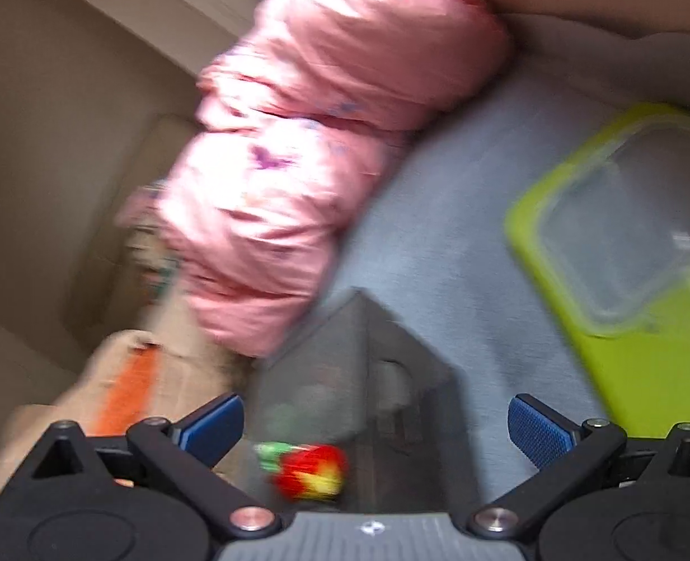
Operator: The dark box at (400, 369) and the pink blanket at (316, 144): which is further from the camera?
Robot: The pink blanket.
Operator: closer to camera: point (621, 150) or point (52, 303)?
Robot: Point (621, 150).
Operator: what is distance of point (217, 437) to the camera
Use cm.
Robot: 10.4 cm.
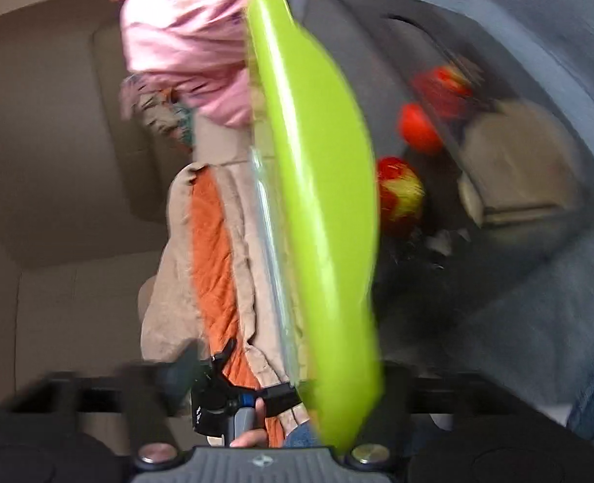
Operator: Point (96, 2) and point (518, 327): which is further from the camera?
Robot: Point (96, 2).
Operator: closer to camera: point (24, 199) or point (198, 173)?
Robot: Point (198, 173).
Operator: what is distance of point (98, 234) to the camera
Use cm.
Robot: 300.0 cm.
